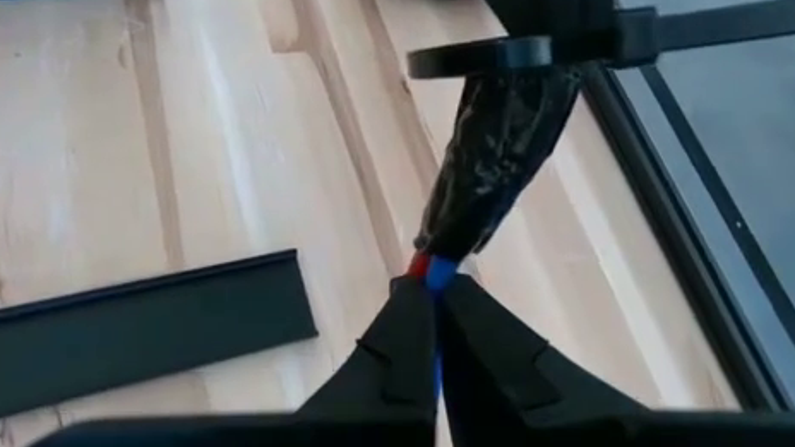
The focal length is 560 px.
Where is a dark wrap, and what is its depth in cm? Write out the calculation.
Position in the image: (496, 163)
Endpoints: (448, 144), (534, 172)
Size in pixels = sqrt((534 - 448)**2 + (172 - 144)**2) = 90 px
True size ~ 1.6 cm
Distance from the camera = focal length * true size / size in pixels = 560 * 1.6 / 90 = 10.0 cm
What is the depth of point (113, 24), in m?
0.355
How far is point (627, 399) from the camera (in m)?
0.064
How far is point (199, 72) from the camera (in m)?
0.355
